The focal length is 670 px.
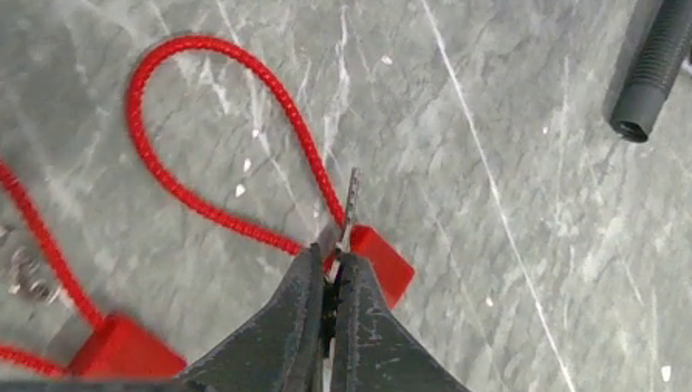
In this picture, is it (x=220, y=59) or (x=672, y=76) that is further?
(x=672, y=76)

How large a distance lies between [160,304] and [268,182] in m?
0.064

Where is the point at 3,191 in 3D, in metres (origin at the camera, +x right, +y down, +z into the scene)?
(-0.114, -0.002, 0.225)

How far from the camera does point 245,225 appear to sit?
265 millimetres

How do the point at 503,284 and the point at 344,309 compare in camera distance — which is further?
the point at 503,284

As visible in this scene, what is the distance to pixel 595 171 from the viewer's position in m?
0.383

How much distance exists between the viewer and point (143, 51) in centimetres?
25.0

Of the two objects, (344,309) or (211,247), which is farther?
(211,247)

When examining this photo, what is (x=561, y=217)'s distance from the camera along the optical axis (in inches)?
14.45

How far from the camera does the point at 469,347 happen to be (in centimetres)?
33.0

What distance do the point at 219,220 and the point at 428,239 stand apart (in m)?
0.106

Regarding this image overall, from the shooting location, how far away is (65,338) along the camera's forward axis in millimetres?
234

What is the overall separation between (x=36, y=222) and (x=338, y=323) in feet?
0.499

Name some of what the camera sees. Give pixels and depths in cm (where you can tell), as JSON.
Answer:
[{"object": "red cable lock", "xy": [380, 262]}, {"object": "key", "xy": [349, 199], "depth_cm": 28.0}]

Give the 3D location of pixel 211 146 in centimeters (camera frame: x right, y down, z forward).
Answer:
(-5.2, -1.9, 26.3)

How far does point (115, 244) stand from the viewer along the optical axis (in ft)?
0.800

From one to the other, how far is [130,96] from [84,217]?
4.6 cm

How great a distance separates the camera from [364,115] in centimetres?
30.1
